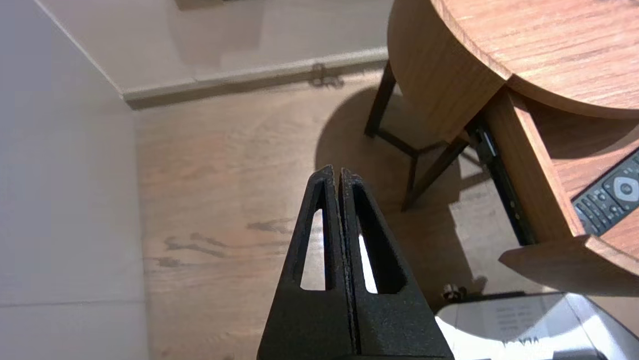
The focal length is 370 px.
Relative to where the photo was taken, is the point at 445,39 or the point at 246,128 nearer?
the point at 445,39

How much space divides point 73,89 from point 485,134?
767 millimetres

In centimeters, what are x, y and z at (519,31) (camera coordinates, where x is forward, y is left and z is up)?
(40.5, -21.4, 16.0)

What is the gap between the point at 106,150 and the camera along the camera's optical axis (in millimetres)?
830

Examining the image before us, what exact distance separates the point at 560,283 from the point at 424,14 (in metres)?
0.345

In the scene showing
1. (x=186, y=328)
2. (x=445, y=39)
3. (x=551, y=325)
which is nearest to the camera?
(x=445, y=39)

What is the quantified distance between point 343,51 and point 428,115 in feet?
1.909

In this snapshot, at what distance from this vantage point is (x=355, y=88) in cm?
108.9

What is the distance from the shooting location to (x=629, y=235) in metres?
0.422

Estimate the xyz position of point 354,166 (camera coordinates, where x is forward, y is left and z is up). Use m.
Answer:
(1.010, -0.092, 0.038)

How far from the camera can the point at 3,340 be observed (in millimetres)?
445

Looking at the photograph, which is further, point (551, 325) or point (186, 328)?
point (186, 328)

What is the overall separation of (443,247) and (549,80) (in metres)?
0.621

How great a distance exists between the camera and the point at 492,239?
3.112 ft

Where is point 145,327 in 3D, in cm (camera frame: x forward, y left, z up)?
(87.4, 43.1, -36.3)

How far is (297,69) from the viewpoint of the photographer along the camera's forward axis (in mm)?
1051

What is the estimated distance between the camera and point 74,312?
0.603 meters

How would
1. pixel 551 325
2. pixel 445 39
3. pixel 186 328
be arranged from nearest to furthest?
pixel 445 39
pixel 551 325
pixel 186 328

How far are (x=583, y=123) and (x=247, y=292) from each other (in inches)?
29.60

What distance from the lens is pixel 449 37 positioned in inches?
15.50

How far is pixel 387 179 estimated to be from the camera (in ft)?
3.265

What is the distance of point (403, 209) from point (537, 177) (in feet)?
1.857

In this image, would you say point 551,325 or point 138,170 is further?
point 138,170
